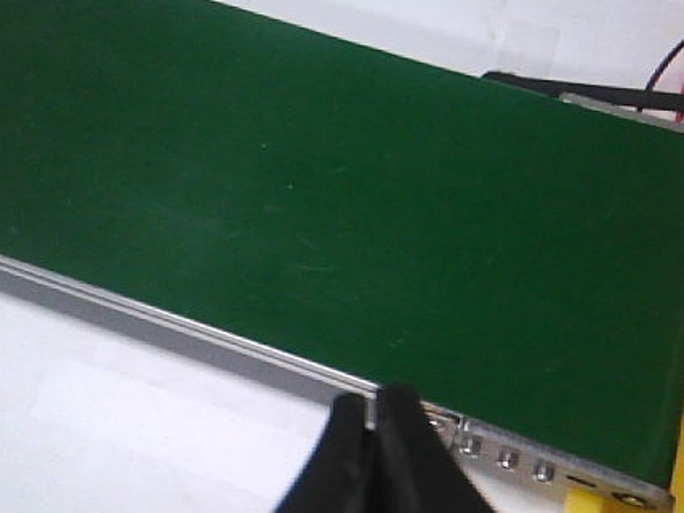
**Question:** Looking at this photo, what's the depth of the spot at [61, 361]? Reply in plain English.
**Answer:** That's 37.9 cm.

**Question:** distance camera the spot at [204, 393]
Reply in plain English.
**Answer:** Depth: 37.1 cm.

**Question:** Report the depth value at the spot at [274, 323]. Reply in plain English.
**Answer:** The spot at [274, 323] sits about 30.8 cm away.

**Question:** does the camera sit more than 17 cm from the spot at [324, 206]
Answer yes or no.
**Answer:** Yes.

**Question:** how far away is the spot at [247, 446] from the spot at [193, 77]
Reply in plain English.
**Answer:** Straight line: 16.8 cm.

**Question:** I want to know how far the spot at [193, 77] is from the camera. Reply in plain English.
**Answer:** Its depth is about 35.5 cm.

